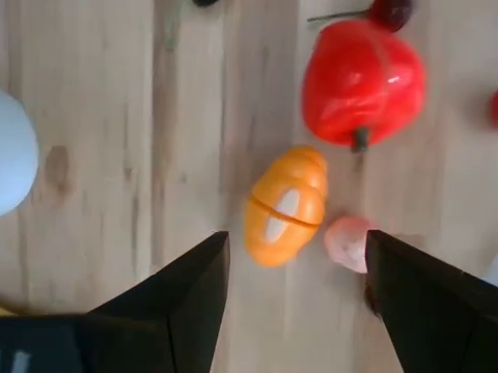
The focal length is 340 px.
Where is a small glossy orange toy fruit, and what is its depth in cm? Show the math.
Position in the image: (285, 206)
Edge pixels: (249, 251), (325, 162)
Size in pixels = sqrt((325 - 249)^2 + (251 - 162)^2) = 117 px
True size ≈ 6.4 cm
Depth = focal length * true size / size in pixels = 340 * 6.4 / 117 = 18.6 cm
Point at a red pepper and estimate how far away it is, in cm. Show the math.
Position in the image: (363, 83)
Edge pixels: (343, 144), (385, 30)
Size in pixels = sqrt((385 - 343)^2 + (144 - 30)^2) = 121 px
True size ≈ 5.4 cm
Depth = focal length * true size / size in pixels = 340 * 5.4 / 121 = 15.2 cm
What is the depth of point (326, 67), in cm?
15.2
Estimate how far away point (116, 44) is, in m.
0.206
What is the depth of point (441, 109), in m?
0.189
